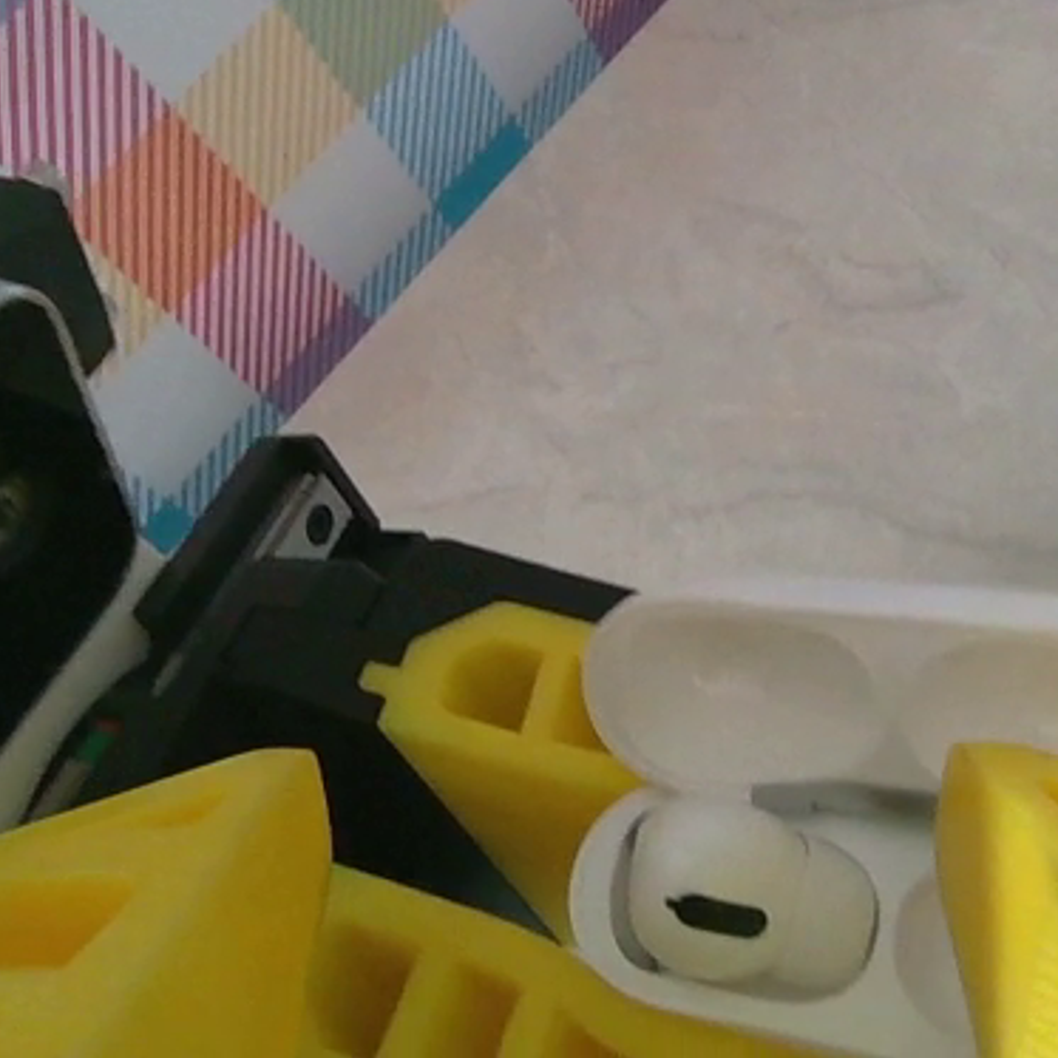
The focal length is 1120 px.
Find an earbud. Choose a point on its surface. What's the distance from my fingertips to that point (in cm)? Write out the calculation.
Where the fingertips would meet: at (628, 804), depth ≈ 9.3 cm
Earbud: at (733, 897), depth ≈ 9.4 cm
Forward = object depth − fingertip depth = 9.4 − 9.3 = 0.1 cm
Right of the fingertips ≈ 0.9 cm
Down from the fingertips ≈ 0.8 cm
Straight-line distance = √(forward² + right² + down²) = √(0.1² + 0.9² + 0.8²) = 1.2 cm
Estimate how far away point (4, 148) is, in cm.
57.1
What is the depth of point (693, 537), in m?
0.502
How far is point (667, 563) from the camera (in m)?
0.500
